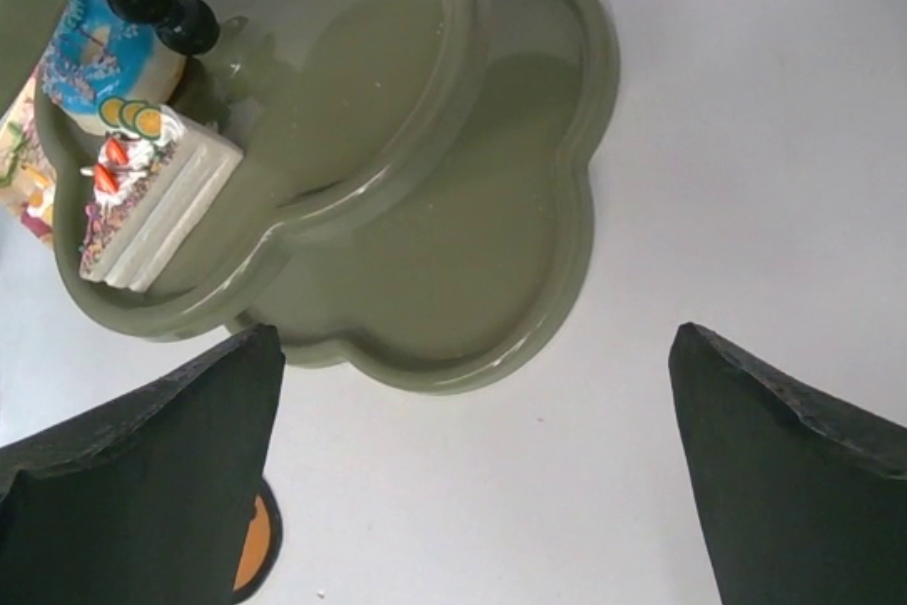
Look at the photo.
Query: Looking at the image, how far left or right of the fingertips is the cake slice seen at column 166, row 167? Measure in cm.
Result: 11.7 cm left.
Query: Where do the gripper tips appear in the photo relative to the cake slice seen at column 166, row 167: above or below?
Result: Below.
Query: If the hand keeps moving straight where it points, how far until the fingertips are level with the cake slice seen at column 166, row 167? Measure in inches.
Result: 4.4 in.
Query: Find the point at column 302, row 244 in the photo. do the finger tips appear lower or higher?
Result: Lower.
